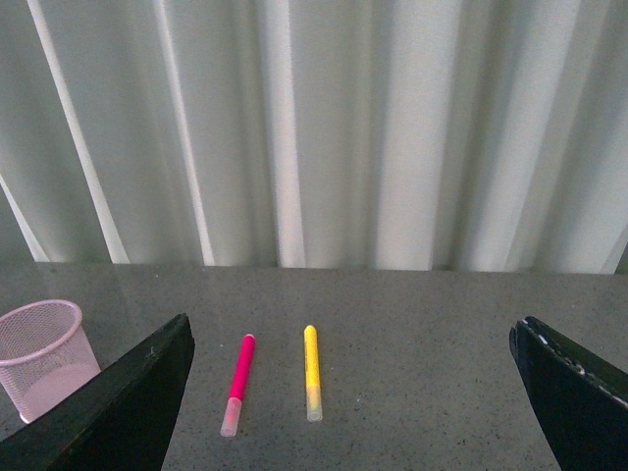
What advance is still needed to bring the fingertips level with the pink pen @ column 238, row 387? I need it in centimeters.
21.4
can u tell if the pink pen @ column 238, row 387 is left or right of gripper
left
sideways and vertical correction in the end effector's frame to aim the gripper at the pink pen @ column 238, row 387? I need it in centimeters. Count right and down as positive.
(-9.2, 28.5)
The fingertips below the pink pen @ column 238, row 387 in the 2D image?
no
